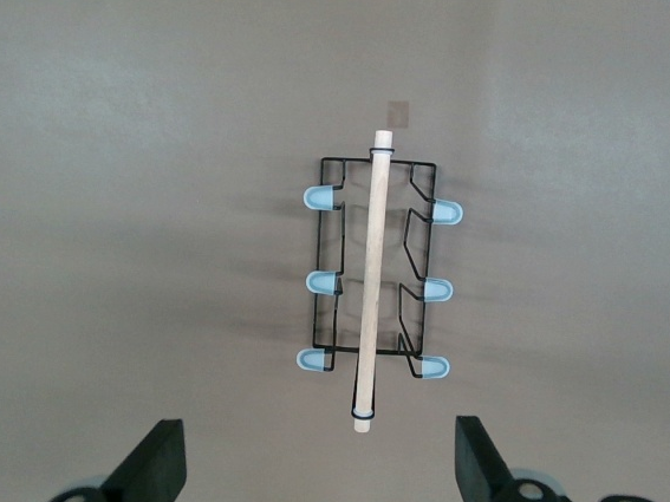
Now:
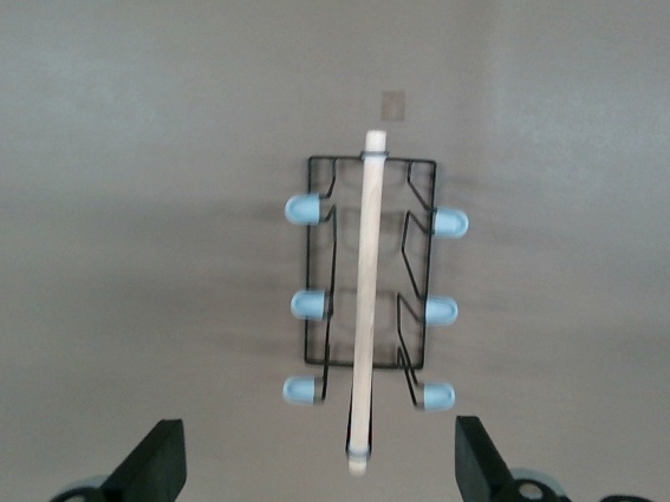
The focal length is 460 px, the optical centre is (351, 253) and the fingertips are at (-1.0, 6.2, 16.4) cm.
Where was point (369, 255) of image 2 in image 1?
[376, 237]
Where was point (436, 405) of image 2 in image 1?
[433, 373]
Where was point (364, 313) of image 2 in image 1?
[370, 289]
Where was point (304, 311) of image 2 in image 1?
[317, 287]
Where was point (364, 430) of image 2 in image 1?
[368, 395]
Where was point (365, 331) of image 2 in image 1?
[371, 303]
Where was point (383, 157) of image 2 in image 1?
[389, 154]
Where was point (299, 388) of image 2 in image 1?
[310, 357]
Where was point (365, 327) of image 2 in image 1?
[371, 300]
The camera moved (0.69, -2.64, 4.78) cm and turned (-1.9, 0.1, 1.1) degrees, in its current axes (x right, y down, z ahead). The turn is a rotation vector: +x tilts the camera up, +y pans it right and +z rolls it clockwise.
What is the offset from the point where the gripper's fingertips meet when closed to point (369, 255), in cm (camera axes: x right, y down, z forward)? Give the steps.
In image 1: (376, 237)
Lens distortion: small
Without the rotation = (376, 237) rotated by (1.9, -0.1, -1.1) degrees = (375, 221)
Shift in y = 221 - 255 = -34 px
Pixels from centre = 221 - 253 = -32 px
Depth = (focal length * move down - pixels from centre * move ahead) / shift = (460 * (-2.64) - (-32) * 4.78) / (-34) = (-1214.4 - (-152.96)) / (-34) = -1061.44 / (-34) = 31.2 cm
Right of the camera = (x - centre x) * depth / focal length = (369 - 351) * 31.2 / 460 = 1.2 cm
Down from the camera = (y - centre y) * depth / focal length = (255 - 253) * 31.2 / 460 = 0.1 cm
From the fingertips = (right, down, depth) - fingertips = (1.2, 0.1, 31.2) - (-1.0, 6.2, 16.4) = (2.2, -6.1, 14.8) cm
Between the fingers? no
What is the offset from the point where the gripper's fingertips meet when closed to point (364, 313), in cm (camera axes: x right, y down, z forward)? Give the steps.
In image 1: (370, 289)
Lens distortion: small
Without the rotation = (370, 289) rotated by (1.9, -0.1, -1.1) degrees = (370, 273)
Shift in y = 273 - 313 = -40 px
Pixels from centre = 273 - 253 = 20 px
Depth = (focal length * move down - pixels from centre * move ahead) / shift = (460 * (-2.64) - 20 * 4.78) / (-40) = (-1214.4 - 95.6) / (-40) = -1310 / (-40) = 32.8 cm
Right of the camera = (x - centre x) * depth / focal length = (364 - 351) * 32.8 / 460 = 0.9 cm
Down from the camera = (y - centre y) * depth / focal length = (313 - 253) * 32.8 / 460 = 4.3 cm
From the fingertips = (right, down, depth) - fingertips = (0.9, 4.3, 32.8) - (-1.0, 6.2, 16.4) = (1.9, -1.9, 16.4) cm
Between the fingers? no
